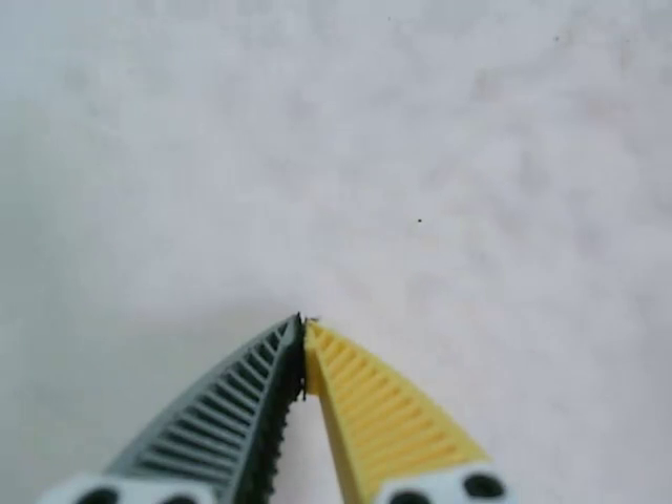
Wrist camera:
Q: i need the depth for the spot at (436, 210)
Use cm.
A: 15 cm
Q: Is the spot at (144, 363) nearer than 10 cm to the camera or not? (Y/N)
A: N
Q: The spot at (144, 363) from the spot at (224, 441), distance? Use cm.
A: 7 cm
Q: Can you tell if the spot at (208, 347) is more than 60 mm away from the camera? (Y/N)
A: Y
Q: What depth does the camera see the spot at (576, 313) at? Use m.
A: 0.14 m
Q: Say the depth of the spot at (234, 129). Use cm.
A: 15 cm
